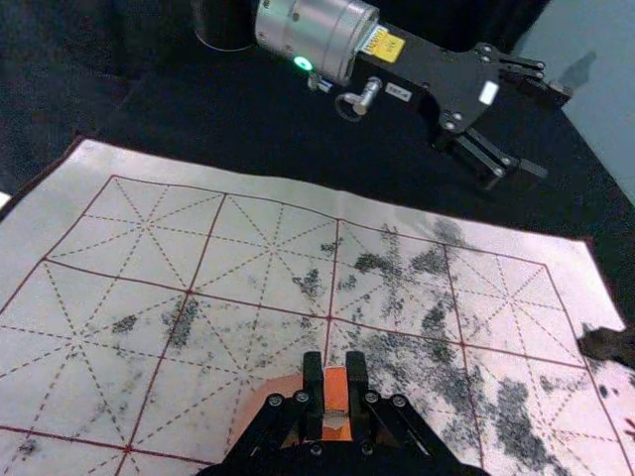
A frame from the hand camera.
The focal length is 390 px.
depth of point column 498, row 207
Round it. About 40 cm.
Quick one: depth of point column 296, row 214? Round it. 34 cm, roughly.
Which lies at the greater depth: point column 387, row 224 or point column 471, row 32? Point column 471, row 32 is farther.
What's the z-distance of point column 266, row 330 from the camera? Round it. About 26 cm.
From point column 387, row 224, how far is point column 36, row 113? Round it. Roughly 80 cm in a straight line.
